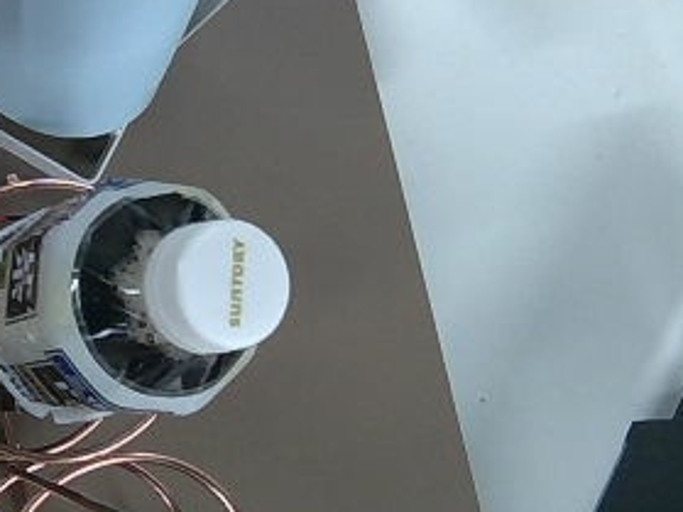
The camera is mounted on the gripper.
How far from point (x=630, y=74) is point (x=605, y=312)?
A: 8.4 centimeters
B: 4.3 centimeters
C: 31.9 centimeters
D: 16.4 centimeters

D

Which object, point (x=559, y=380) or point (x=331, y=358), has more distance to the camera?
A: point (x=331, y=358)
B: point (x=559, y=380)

B

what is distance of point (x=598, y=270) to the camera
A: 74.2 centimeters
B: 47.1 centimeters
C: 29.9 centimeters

A

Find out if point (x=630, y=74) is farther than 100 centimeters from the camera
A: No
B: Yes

A

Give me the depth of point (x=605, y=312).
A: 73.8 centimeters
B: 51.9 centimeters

A

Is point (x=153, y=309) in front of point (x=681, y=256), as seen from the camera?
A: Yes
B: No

A

